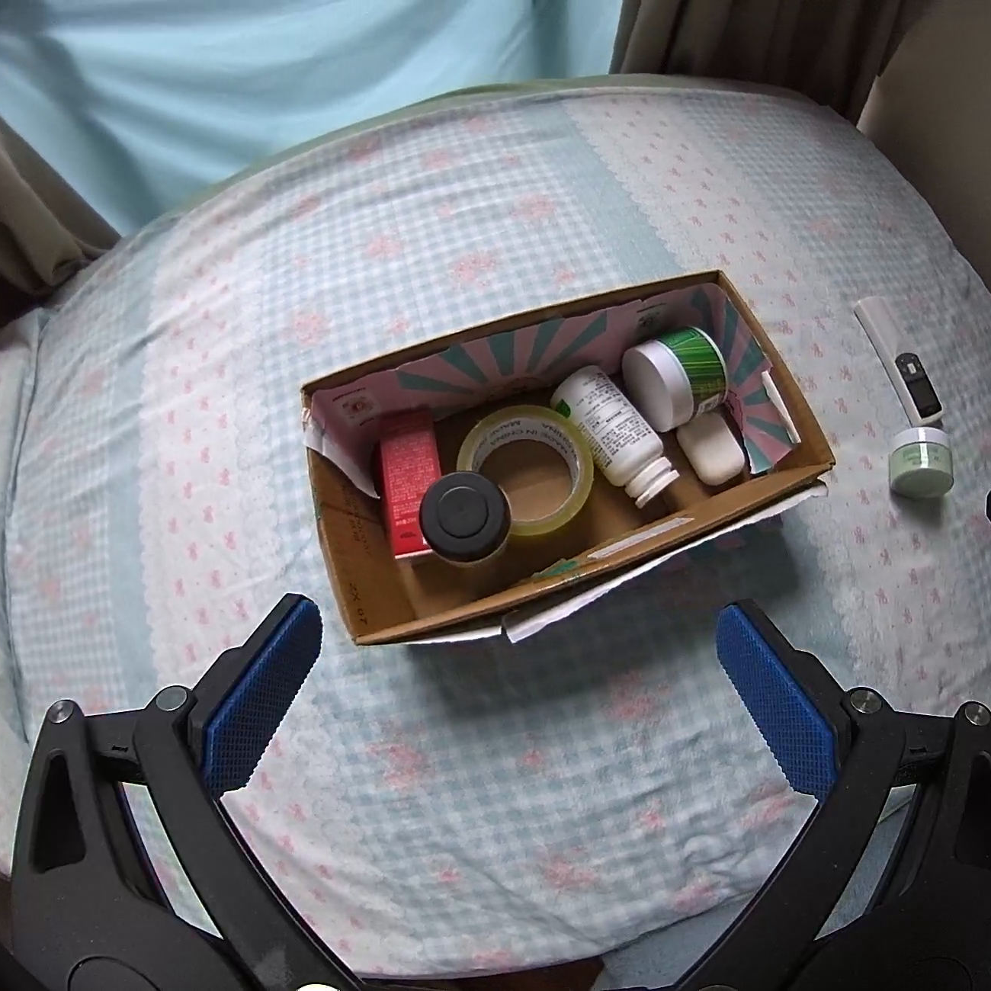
If this photo were printed on thin paper and viewed through the back against a light, would the white remote appear to the right or left of the black-lidded jar @ (x=462, y=517)? -> Left.
Which side edge of the image is the white remote close to, left or right? -> Right.
If the photo were rotated 90 degrees counterclockwise, would the small green jar @ (x=922, y=462) appear below or above the black-lidded jar @ (x=462, y=517)? -> Above.
If the box drawn around the small green jar @ (x=922, y=462) is expanded until it covers the white bottle @ (x=617, y=439) too, which vertical edge of the box stays where it was, the right or left one? -> Right.
